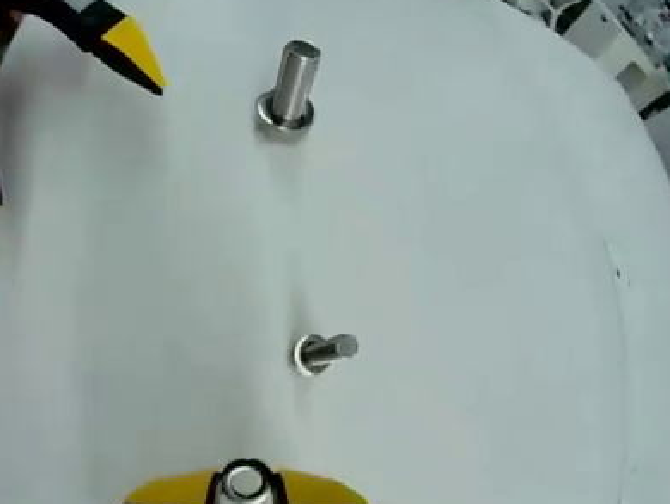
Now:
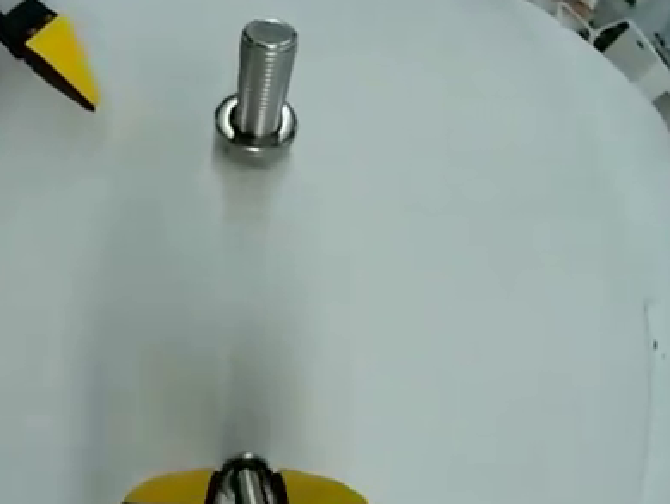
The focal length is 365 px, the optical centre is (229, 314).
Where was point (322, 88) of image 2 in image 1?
[324, 85]
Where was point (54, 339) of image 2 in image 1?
[139, 273]
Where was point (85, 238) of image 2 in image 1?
[158, 195]
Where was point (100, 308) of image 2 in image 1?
[178, 246]
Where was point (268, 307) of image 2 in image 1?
[305, 239]
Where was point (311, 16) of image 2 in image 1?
[309, 27]
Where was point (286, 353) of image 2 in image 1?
[322, 271]
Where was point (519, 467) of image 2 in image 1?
[508, 365]
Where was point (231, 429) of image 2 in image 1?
[288, 329]
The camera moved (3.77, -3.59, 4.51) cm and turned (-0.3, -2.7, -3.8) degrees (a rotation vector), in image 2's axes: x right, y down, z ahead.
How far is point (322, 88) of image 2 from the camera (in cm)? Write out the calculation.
Same point in image 1: (324, 85)
Lens distortion: too large to triangulate
Depth ≈ 16.6 cm
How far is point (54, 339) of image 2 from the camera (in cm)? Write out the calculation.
Same point in image 1: (139, 273)
Lens distortion: too large to triangulate
Depth ≈ 14.2 cm
